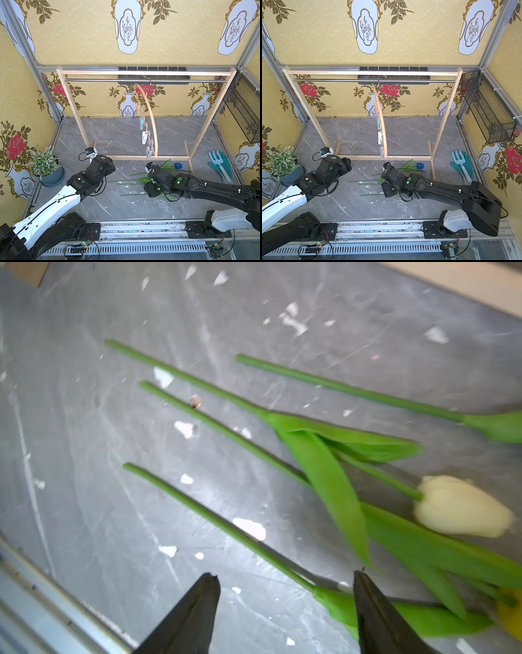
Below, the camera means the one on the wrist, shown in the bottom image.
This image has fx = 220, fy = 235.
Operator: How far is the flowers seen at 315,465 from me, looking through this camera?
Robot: It's about 13.7 cm away.
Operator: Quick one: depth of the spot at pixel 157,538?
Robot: Around 18.6 cm.
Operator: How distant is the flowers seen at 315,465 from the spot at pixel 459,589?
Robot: Around 11.7 cm, point to point.
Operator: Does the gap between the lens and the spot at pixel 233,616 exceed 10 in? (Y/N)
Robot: N
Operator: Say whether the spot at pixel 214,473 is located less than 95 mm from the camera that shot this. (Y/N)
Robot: N
